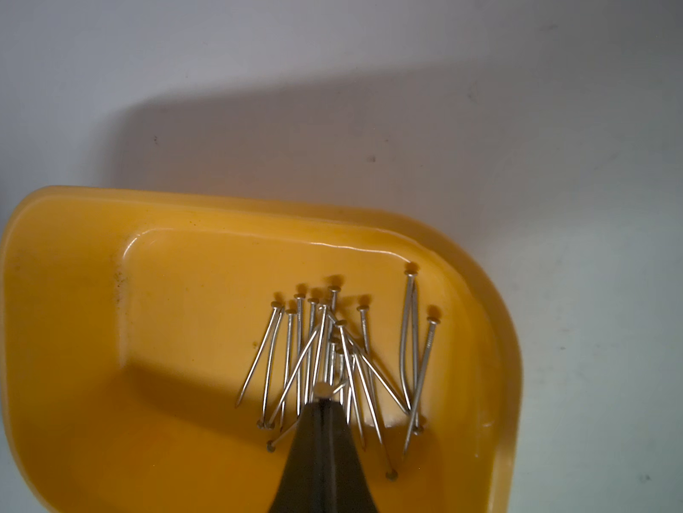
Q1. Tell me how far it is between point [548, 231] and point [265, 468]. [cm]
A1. 19.8

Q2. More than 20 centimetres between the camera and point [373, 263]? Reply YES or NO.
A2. NO.

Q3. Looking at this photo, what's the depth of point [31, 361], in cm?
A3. 15.0

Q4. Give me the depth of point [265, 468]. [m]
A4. 0.175

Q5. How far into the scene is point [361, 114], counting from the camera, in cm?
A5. 15.5

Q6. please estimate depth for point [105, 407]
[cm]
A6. 18.2

